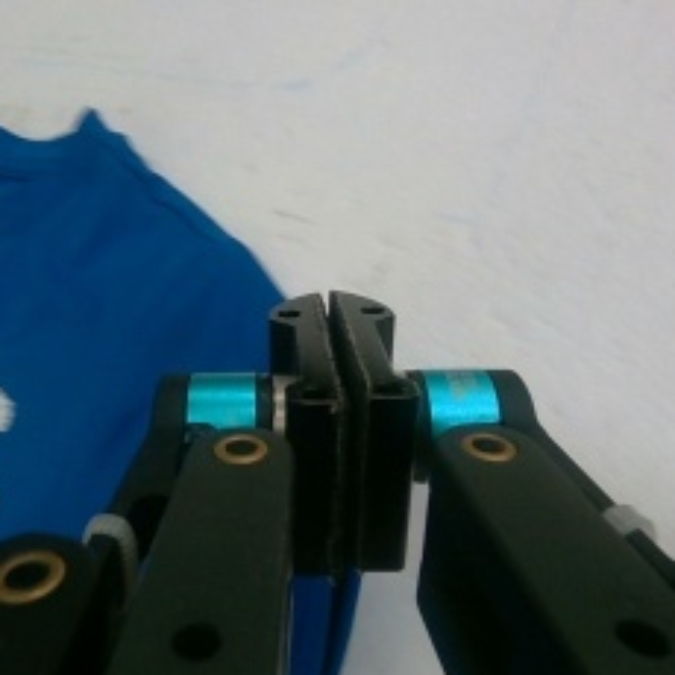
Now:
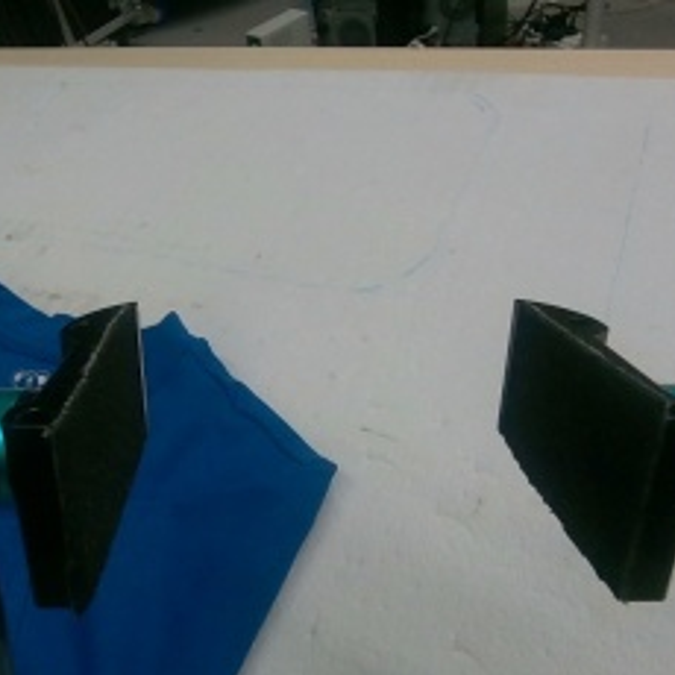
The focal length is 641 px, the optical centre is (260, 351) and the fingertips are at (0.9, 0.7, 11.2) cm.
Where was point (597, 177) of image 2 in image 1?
out of view
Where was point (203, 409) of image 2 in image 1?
[125, 205]
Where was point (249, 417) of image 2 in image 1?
[168, 207]
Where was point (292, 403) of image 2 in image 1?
[211, 194]
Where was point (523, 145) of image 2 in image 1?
out of view
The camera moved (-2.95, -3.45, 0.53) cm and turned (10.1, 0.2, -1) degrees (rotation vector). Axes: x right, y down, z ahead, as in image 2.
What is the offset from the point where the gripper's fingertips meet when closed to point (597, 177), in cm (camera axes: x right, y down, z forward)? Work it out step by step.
Same point in image 1: out of view, so can't triangulate
Estimated depth ≈ 28.7 cm
Right of the camera ≈ 15.2 cm
Down from the camera ≈ -7.9 cm
From the fingertips = (right, down, depth) - fingertips = (15.2, -7.9, 28.7) - (0.9, 0.7, 11.2) = (14.3, -8.6, 17.5) cm
Between the fingers? no
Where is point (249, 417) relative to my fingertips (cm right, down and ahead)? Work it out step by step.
Same point in image 1: (168, 207)
Lens distortion: small
With the camera's turn undone = (168, 207) rotated by (-10.1, -0.2, 1) degrees = (169, 321)
Shift in y = 321 - 417 = -96 px
Pixels from centre = 321 - 351 = -30 px
Depth = (focal length × move down - pixels from centre × move ahead) / shift = (641 × (-3.45) - (-30) × 0.53) / (-96) = (-2211.45 - (-15.9)) / (-96) = -2195.55 / (-96) = 22.9 cm
Right of the camera = (x - centre x) × depth / focal length = (249 - 260) × 22.9 / 641 = -0.4 cm
Down from the camera = (y - centre y) × depth / focal length = (417 - 351) × 22.9 / 641 = 2.4 cm
From the fingertips = (right, down, depth) - fingertips = (-0.4, 2.4, 22.9) - (0.9, 0.7, 11.2) = (-1.3, 1.7, 11.7) cm
Between the fingers? no
